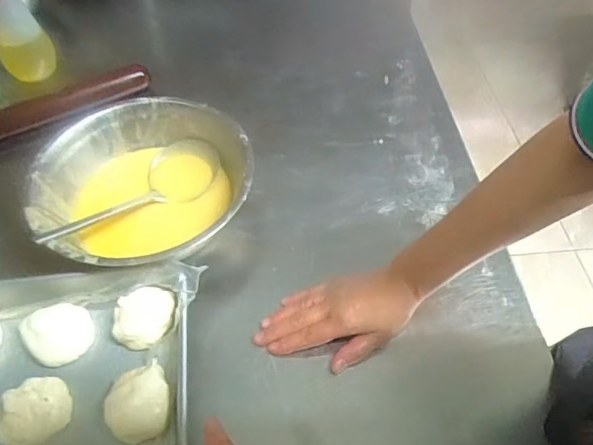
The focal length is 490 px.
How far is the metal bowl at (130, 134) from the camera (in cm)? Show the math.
Edge pixels: (27, 185), (252, 184)
Physical span ~ 27.2 cm
Span in pixels = sqrt((252 - 27)**2 + (185 - 184)**2) = 225 px
Distance from the camera = focal length * physical span / span in pixels = 490 * 27.2 / 225 = 59.2 cm
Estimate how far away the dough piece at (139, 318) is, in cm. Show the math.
Edge pixels: (113, 318), (174, 318)
Physical span ~ 6.4 cm
Span in pixels = 174 - 113 = 61 px
Distance from the camera = focal length * physical span / span in pixels = 490 * 6.4 / 61 = 51.4 cm
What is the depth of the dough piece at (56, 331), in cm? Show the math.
Edge pixels: (19, 334), (95, 334)
Physical span ~ 7.8 cm
Span in pixels = 95 - 19 = 76 px
Distance from the camera = focal length * physical span / span in pixels = 490 * 7.8 / 76 = 50.3 cm
